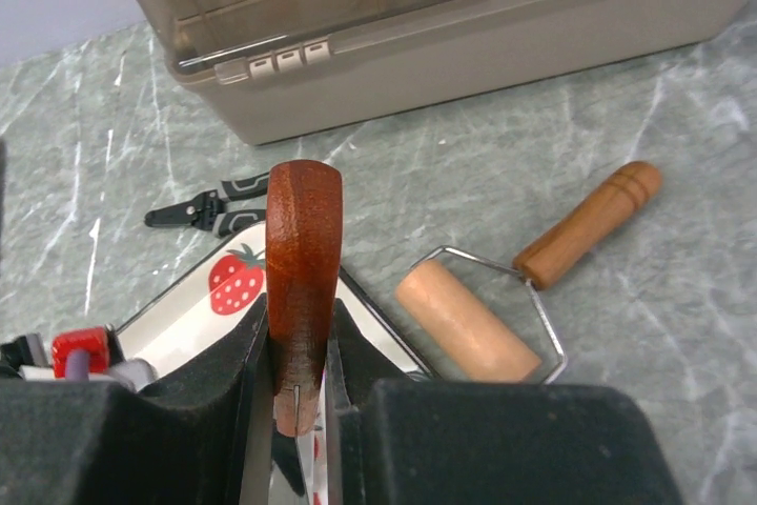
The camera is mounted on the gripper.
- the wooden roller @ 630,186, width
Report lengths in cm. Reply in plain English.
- Roughly 2.5cm.
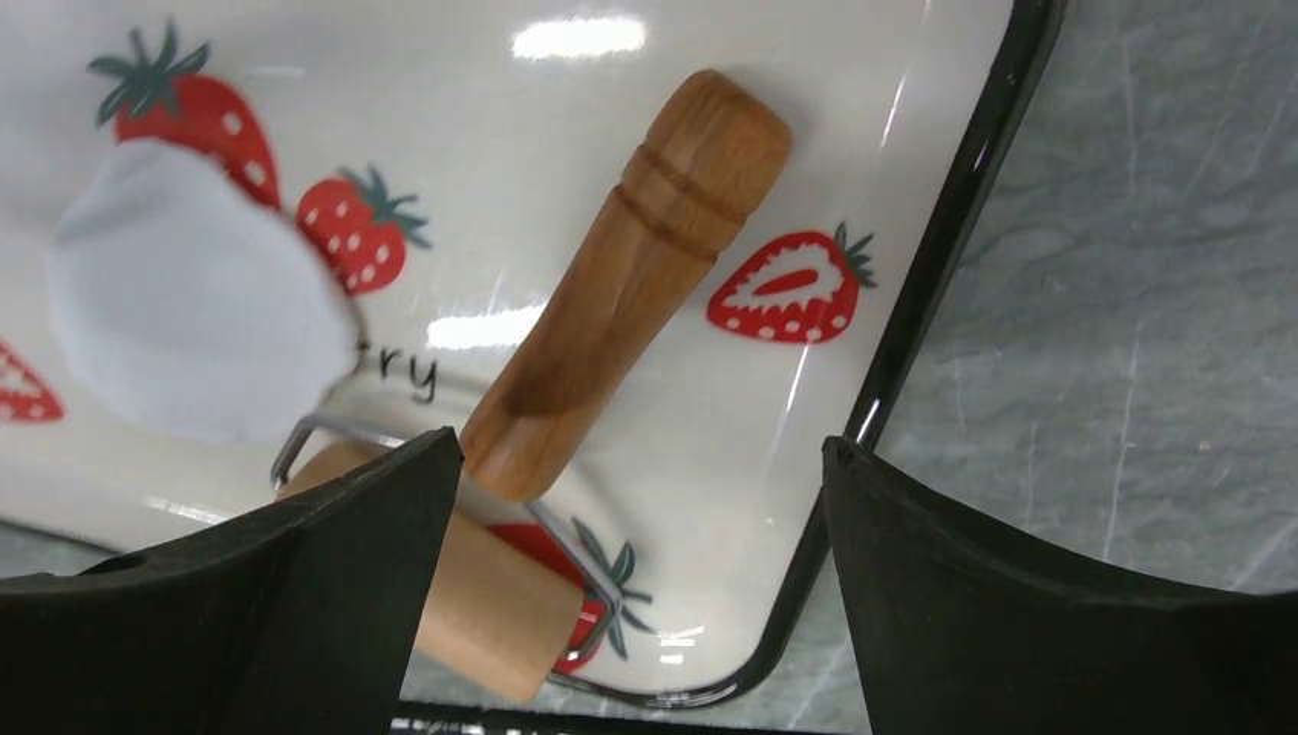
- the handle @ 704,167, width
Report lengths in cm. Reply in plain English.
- Roughly 2.5cm.
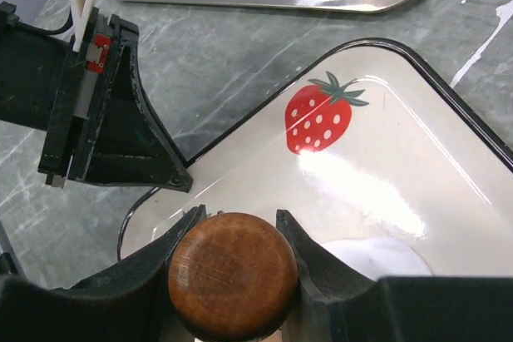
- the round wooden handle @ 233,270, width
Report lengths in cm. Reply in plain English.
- Roughly 2.9cm.
